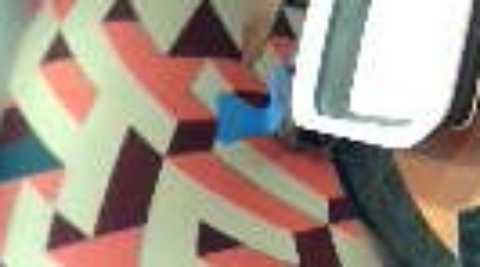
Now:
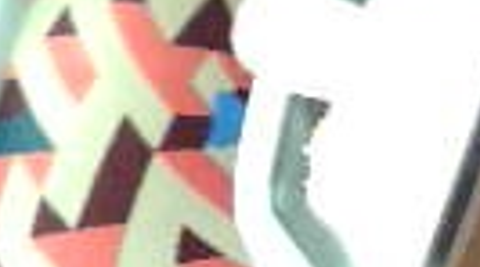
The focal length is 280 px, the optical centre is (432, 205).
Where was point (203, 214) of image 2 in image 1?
[219, 209]
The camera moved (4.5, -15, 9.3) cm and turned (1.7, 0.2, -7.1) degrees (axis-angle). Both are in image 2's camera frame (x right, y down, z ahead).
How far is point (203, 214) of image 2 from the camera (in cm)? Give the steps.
Match in image 1: (219, 209)
Lens distortion: too large to triangulate
Depth by eye ≈ 137.4 cm
